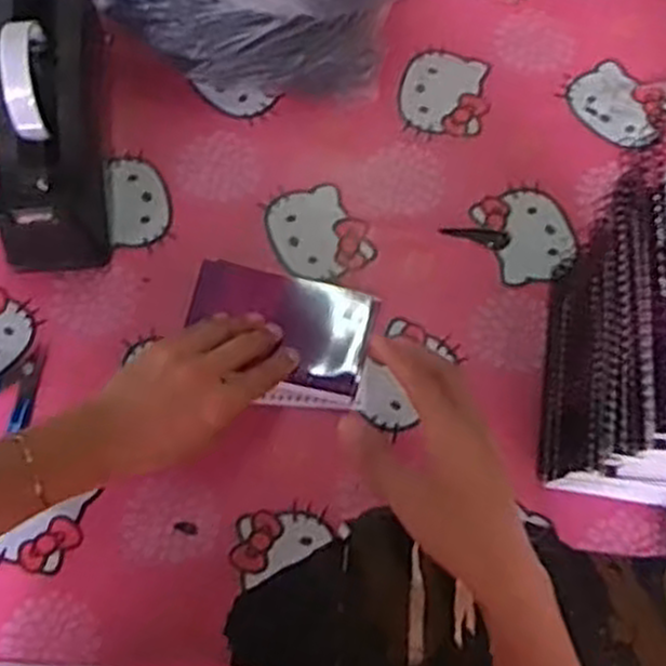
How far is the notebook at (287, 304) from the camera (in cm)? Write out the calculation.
Opposite edges: (185, 321), (365, 360)
True size ≈ 14.0 cm
Size in the image = √((365 - 185)² + (360 - 321)²) = 184 px
Focal length ≈ 860 px
Depth = focal length × true size / size in the image = 860 × 14.0 / 184 = 65.4 cm
